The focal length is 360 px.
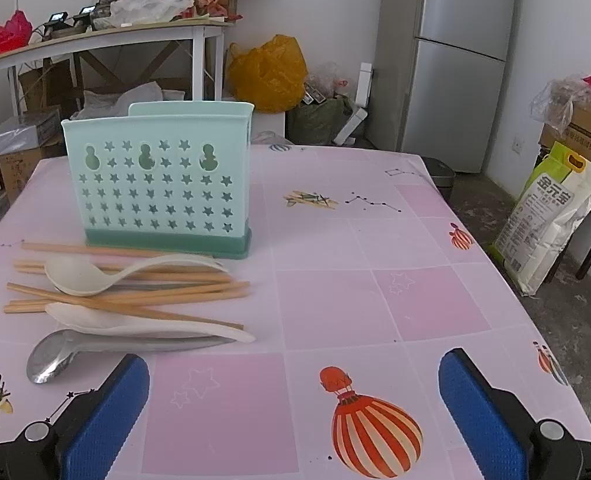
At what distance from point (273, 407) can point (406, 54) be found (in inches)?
76.60

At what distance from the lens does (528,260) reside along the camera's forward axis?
3.521 ft

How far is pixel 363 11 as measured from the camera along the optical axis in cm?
194.8

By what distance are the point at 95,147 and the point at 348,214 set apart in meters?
0.309

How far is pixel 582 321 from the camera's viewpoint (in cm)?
101.4

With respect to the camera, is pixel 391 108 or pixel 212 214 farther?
pixel 391 108

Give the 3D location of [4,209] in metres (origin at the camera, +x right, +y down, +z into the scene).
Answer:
(-1.404, -0.168, 1.313)

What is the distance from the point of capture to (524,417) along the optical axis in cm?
6.6

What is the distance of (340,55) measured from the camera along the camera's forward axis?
2.095 m

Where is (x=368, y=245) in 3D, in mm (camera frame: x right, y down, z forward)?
(83, 6, 403)

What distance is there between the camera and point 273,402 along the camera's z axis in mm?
228

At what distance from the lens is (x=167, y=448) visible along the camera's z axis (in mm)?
188

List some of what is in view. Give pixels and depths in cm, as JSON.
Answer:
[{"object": "white spoon", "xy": [91, 275], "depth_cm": 29.9}, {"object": "grey fridge", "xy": [453, 30], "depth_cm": 152.4}, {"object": "chopsticks", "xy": [149, 295], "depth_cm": 29.7}, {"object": "metal spoon", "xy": [62, 357], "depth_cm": 21.0}, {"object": "rice bag", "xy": [552, 217], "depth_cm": 99.9}]

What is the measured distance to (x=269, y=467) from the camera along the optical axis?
18.6cm

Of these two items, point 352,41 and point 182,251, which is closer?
point 182,251

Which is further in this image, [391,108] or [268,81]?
[391,108]

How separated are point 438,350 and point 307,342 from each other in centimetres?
11.2

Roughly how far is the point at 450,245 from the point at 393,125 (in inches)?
66.95
